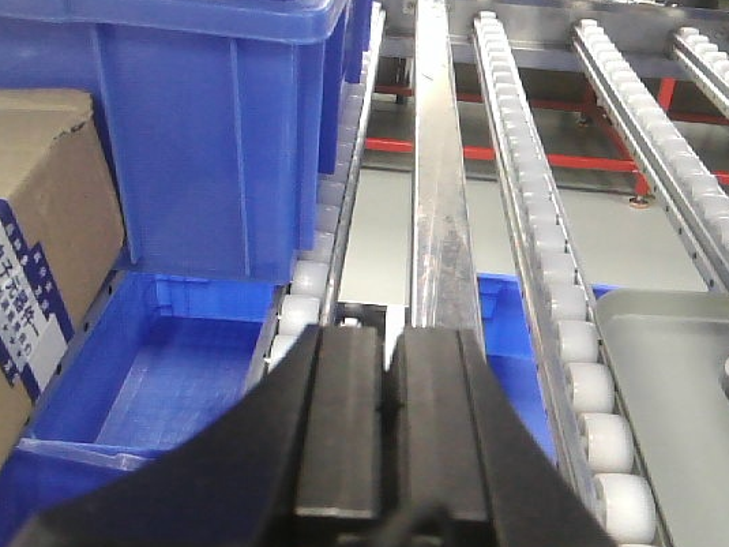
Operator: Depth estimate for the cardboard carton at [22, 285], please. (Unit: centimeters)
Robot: I'd say 29.4 cm.
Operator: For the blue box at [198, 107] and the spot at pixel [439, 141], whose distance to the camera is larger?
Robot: I'd go with the spot at pixel [439, 141].
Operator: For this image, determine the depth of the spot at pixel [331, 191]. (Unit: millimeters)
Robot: That's 543 mm.
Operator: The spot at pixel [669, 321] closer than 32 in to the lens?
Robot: yep
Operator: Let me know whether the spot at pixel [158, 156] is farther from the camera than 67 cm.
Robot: nope
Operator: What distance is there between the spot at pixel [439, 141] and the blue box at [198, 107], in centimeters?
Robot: 28.7 cm
